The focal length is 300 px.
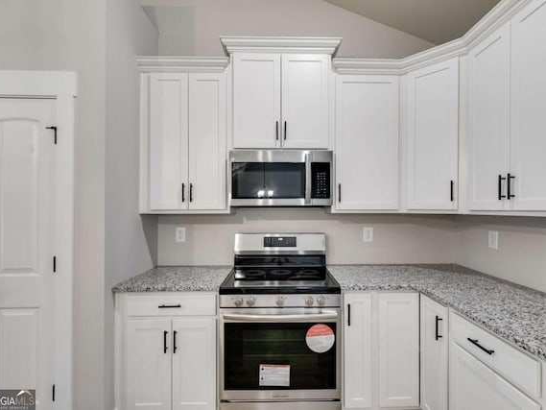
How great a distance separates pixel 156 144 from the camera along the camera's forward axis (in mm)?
2244

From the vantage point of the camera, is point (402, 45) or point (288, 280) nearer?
point (288, 280)

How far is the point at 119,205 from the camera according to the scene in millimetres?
1953

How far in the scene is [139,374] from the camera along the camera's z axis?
6.19 ft

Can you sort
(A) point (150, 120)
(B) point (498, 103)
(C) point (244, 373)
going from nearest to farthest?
1. (B) point (498, 103)
2. (C) point (244, 373)
3. (A) point (150, 120)

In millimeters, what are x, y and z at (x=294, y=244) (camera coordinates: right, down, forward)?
(178, 327, 2463)

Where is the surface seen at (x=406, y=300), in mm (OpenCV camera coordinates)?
(856, 609, 1879)

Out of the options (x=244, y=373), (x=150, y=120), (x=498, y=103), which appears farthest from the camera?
(x=150, y=120)

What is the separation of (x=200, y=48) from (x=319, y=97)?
1.20 m

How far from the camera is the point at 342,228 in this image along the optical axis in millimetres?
2554

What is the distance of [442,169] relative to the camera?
2.04m

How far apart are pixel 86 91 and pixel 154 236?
1187mm

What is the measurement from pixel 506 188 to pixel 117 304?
2.34m

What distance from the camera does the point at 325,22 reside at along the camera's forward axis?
2617 mm

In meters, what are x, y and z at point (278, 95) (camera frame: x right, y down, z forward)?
(0.04, -0.80, 2.19)

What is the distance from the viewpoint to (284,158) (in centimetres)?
217

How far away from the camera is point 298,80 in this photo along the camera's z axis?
2.19 meters

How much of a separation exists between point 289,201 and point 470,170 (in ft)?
3.96

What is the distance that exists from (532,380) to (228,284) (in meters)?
1.55

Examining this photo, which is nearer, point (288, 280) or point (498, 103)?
point (498, 103)

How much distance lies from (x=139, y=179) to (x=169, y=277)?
758mm

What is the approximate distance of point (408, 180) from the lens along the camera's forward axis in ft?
7.17

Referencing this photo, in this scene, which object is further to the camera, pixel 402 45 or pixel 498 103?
pixel 402 45
